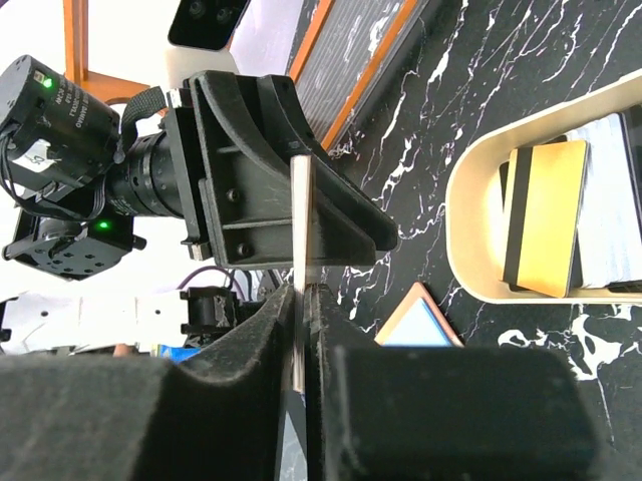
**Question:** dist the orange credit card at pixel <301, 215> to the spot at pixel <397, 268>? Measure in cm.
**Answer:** around 25.1 centimeters

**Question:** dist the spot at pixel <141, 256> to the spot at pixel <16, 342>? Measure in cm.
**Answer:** around 38.0 centimeters

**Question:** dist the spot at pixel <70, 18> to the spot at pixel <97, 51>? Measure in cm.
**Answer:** around 18.3 centimeters

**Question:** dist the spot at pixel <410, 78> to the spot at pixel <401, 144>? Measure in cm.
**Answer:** around 6.2 centimeters

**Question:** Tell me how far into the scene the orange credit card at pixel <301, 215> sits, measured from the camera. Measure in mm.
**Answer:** around 133 millimeters

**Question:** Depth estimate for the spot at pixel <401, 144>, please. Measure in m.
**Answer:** around 0.378 meters

